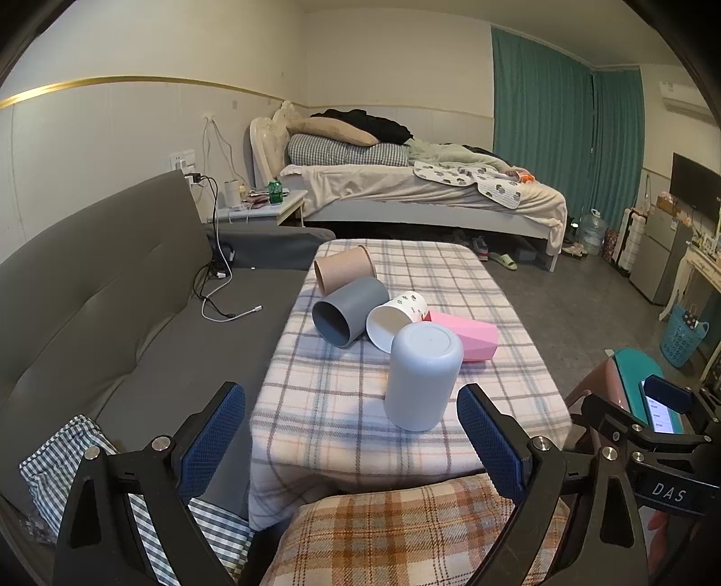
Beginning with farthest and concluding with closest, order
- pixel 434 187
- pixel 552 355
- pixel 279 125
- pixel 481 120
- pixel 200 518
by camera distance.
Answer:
pixel 481 120 → pixel 279 125 → pixel 434 187 → pixel 552 355 → pixel 200 518

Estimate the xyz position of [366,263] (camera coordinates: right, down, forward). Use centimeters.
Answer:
(2.6, -7.3, 44.9)

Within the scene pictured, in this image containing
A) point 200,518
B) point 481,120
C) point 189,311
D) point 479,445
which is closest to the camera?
point 479,445

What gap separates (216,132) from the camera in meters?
1.101

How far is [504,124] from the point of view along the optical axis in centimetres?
230.3

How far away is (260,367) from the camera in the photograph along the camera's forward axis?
630mm

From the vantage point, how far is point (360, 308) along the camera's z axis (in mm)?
371

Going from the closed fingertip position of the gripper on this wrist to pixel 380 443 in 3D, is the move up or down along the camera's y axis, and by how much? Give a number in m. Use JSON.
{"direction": "down", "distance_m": 0.105}

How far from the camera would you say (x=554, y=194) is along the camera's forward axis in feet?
4.554

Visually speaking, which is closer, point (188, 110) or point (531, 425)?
point (531, 425)

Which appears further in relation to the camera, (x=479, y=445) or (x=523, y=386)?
(x=523, y=386)

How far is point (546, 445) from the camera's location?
62 mm

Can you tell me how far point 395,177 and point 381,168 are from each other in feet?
0.399

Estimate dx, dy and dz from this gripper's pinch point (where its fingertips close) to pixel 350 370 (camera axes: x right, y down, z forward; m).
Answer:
(0.000, 0.045, 0.220)

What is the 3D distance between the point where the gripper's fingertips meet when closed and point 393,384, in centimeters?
14.2

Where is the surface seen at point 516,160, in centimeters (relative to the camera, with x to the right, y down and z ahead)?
(197.8, -175.8, 252.1)

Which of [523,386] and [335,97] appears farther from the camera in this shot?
[335,97]

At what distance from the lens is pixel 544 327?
1170 mm

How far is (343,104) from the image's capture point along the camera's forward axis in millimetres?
2453

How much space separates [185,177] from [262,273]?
1.747 feet

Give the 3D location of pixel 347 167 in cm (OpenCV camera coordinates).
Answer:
(-1.8, -89.1, 159.1)

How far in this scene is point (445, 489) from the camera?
203 millimetres

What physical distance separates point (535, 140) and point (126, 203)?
377.1 centimetres

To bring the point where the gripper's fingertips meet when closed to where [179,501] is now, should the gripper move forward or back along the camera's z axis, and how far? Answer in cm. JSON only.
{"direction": "back", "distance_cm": 8.7}

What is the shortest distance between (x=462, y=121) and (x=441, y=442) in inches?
129.63

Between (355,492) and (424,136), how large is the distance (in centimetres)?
322.5

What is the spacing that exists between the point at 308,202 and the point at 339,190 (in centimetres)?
20.6
